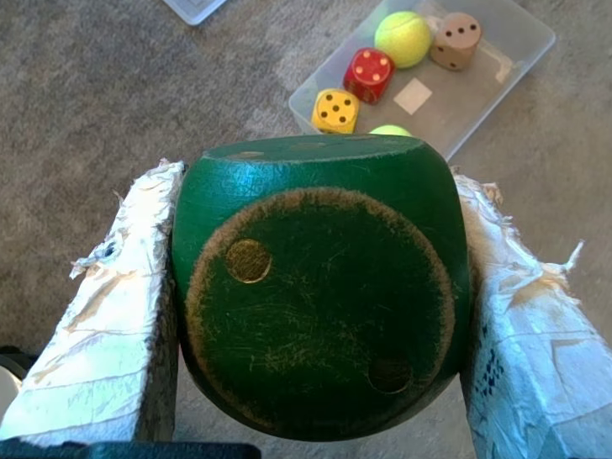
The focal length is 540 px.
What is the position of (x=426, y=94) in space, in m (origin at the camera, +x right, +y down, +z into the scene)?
(0.149, -0.169, 0.681)

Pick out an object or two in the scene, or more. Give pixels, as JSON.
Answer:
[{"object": "green die", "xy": [319, 282]}, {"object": "clear box", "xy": [466, 94]}]

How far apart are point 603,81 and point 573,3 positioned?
4.38 inches

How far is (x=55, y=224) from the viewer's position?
0.650 meters

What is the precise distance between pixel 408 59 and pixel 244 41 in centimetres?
21.3

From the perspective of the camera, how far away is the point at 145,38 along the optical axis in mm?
693

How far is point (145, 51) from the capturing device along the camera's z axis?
690 mm

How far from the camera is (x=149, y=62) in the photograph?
68.7cm

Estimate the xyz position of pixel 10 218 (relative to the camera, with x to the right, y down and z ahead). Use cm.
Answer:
(-37.4, -1.4, 65.1)

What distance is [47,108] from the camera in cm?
67.5

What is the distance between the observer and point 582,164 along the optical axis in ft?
2.220

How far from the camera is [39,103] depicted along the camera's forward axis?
676 millimetres

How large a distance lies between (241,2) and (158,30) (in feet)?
0.384

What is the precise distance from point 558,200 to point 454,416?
0.285 metres

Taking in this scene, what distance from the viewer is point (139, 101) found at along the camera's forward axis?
67.8 centimetres
